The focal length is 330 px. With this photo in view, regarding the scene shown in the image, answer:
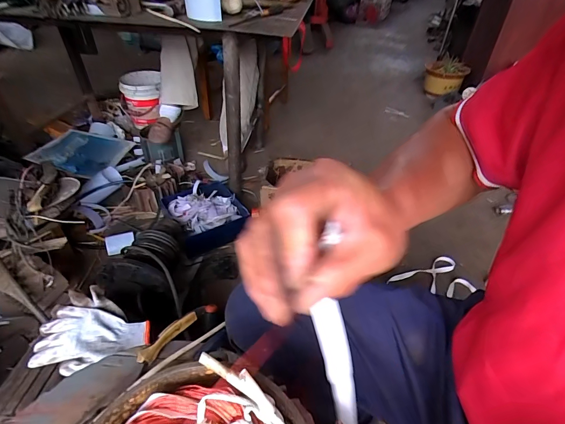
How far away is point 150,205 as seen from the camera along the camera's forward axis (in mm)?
1272

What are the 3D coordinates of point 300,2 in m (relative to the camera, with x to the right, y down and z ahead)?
(0.055, -0.644, 1.021)

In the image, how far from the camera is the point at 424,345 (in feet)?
1.337

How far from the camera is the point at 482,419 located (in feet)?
0.970

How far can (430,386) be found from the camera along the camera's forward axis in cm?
38.4

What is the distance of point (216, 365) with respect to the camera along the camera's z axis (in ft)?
0.820

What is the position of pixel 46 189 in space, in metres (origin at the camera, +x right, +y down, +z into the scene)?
(-0.615, -0.058, 0.864)

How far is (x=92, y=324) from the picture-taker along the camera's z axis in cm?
61.9

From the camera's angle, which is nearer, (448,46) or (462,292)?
(462,292)

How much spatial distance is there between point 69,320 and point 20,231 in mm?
360

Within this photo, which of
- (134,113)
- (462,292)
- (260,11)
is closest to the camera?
(260,11)

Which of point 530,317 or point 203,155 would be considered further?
point 203,155

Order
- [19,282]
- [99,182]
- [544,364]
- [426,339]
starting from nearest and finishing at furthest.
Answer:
[544,364] → [426,339] → [19,282] → [99,182]

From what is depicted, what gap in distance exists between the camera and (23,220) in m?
0.836

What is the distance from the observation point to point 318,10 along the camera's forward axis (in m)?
2.335

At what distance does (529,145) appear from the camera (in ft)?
0.874

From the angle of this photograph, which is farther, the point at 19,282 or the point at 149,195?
the point at 149,195

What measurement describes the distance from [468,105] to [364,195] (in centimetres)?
23.3

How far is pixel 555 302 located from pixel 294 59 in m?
1.577

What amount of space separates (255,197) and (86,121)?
1.115 metres

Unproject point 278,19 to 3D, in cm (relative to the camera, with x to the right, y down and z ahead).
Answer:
(-1.1, -53.2, 91.9)

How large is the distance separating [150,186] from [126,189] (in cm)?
8.8

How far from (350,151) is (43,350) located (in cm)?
151.5
